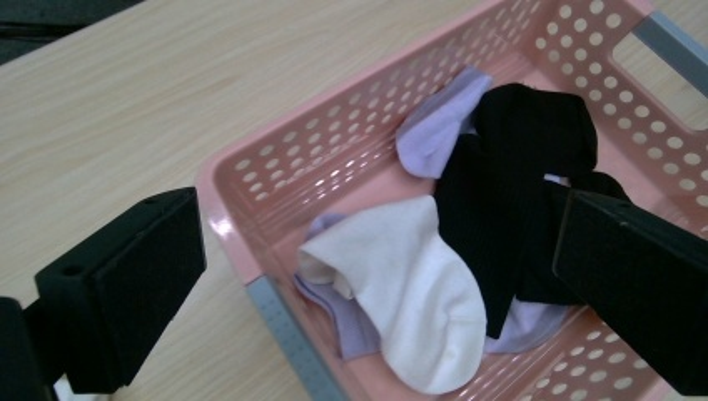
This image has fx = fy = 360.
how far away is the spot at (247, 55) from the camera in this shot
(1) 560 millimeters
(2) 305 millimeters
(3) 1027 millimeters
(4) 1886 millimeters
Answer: 2
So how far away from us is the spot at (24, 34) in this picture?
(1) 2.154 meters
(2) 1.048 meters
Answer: 2
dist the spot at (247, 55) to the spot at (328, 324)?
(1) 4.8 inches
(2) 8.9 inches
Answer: 2
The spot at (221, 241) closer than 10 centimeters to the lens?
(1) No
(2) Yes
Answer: 1
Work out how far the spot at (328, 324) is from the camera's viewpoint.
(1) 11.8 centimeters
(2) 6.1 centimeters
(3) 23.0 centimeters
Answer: 3
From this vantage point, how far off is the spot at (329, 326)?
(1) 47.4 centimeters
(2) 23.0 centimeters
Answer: 2
